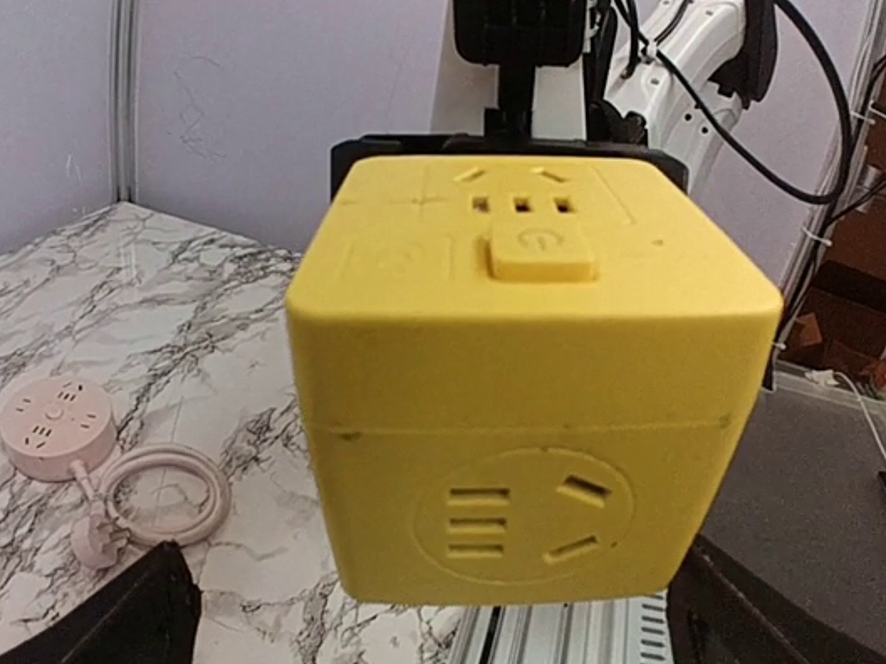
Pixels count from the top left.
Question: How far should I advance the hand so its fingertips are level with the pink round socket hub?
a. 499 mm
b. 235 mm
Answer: b

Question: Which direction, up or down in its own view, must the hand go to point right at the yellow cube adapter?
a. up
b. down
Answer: a

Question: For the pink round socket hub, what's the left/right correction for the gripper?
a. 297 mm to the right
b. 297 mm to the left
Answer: b

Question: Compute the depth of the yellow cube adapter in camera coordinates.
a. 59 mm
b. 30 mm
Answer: a

